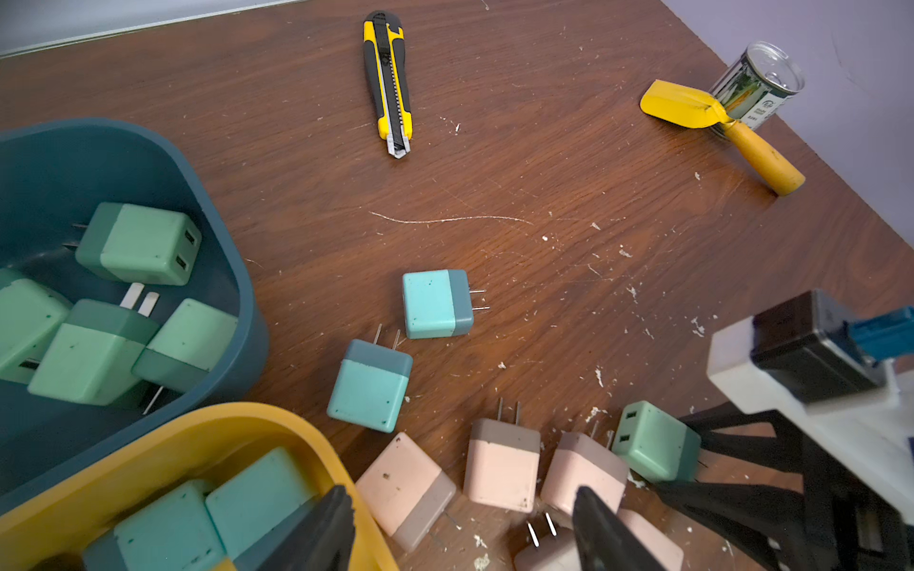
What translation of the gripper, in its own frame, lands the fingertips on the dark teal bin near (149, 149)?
left 17.0 cm, up 8.2 cm, forward 13.4 cm
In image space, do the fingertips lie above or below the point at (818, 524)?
above
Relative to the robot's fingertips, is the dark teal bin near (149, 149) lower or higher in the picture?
higher
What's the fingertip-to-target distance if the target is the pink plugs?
around 10.4 cm
